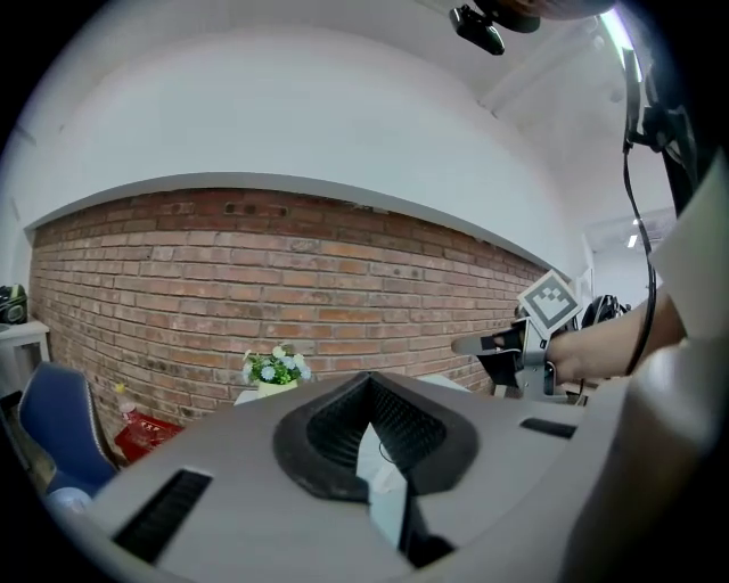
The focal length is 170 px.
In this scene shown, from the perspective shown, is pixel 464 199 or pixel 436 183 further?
pixel 464 199

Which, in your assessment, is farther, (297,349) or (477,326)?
(477,326)

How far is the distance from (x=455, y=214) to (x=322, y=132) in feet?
1.83

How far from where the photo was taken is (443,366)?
72.7cm

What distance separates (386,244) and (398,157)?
32.4cm

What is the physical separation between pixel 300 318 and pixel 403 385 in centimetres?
51.6

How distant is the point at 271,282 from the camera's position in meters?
0.52

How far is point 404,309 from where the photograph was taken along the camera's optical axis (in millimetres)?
669

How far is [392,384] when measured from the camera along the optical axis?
0.09 meters

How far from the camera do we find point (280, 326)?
1.716 feet

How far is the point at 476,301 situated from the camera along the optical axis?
0.81 m

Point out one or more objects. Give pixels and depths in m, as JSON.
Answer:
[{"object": "brick wall", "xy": [342, 296], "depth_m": 0.592}]

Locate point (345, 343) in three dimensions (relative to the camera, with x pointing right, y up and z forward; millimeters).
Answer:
(-69, -190, 589)

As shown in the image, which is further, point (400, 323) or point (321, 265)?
point (400, 323)

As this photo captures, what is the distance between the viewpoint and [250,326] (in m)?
0.49

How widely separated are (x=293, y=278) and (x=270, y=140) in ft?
1.48

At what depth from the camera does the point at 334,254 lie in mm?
588

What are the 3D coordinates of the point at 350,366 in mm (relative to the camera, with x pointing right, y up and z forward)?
(-54, -277, 590)
